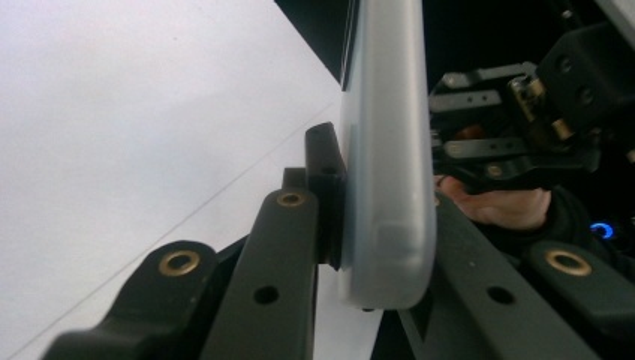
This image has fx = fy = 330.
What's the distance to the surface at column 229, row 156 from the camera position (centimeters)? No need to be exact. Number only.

29

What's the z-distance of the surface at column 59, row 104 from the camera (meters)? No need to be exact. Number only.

0.21

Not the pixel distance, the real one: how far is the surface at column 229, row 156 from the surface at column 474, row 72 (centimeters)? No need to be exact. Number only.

20

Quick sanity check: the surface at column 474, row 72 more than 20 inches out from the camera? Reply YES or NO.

NO

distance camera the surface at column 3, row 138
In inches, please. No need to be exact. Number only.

7

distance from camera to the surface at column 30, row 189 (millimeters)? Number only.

180

